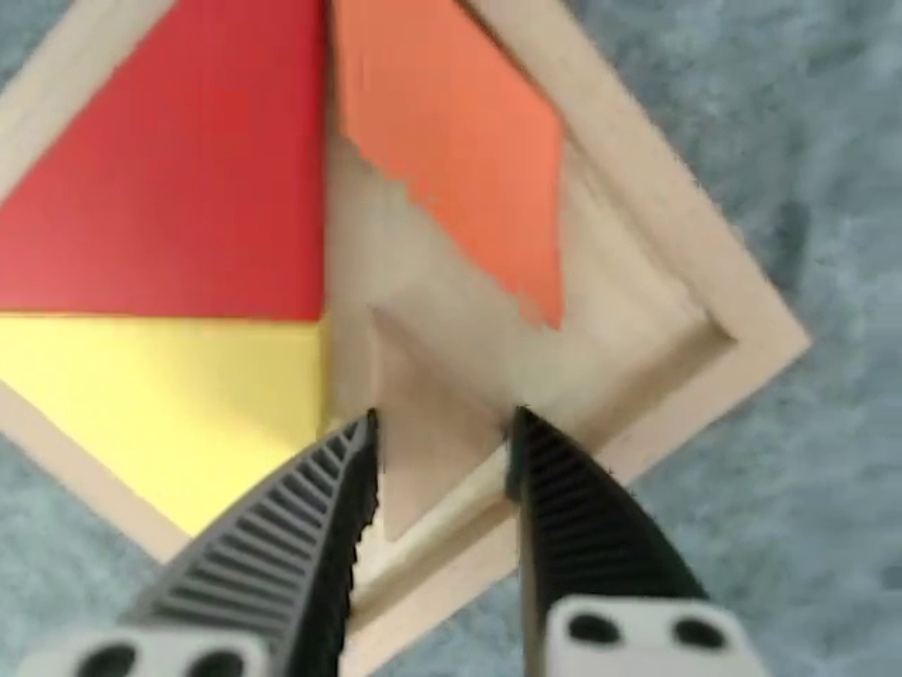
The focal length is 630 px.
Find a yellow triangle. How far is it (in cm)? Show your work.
Location: (169, 394)
Edges: (51, 422), (321, 429)
Apparent span = √((321 - 51)² + (429 - 422)²) = 270 px
True span ≈ 5.2 cm
Distance from the camera = focal length · true span / apparent span = 630 · 5.2 / 270 = 12.1 cm
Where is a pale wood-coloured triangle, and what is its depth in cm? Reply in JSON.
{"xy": [424, 409], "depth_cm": 12.8}
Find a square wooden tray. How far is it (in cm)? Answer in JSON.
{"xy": [664, 275], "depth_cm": 11.5}
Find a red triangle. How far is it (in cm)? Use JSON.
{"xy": [185, 169], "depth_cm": 10.7}
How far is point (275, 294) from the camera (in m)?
0.11
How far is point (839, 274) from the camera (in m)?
0.12
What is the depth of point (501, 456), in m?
0.13
